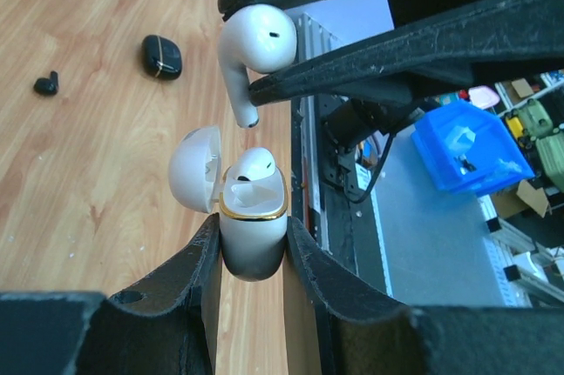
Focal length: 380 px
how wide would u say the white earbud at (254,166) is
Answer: 13 millimeters.
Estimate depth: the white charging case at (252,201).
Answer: 114 millimeters.
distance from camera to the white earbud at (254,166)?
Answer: 114 millimeters.
